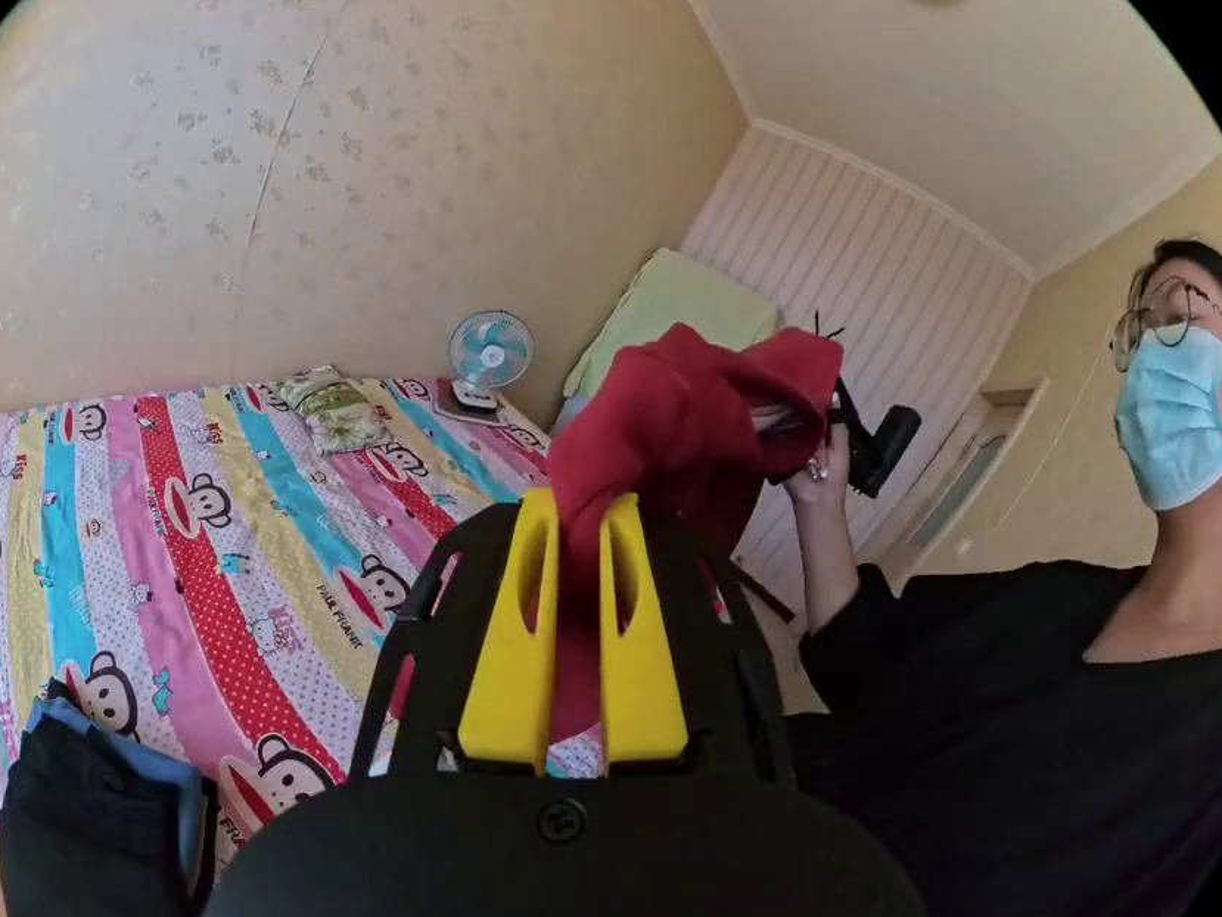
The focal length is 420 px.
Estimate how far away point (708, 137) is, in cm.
207.7
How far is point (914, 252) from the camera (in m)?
1.935
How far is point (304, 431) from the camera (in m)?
1.129
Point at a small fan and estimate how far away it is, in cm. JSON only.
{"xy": [490, 354], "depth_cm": 165.1}
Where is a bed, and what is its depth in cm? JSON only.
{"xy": [236, 558], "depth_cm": 70.3}
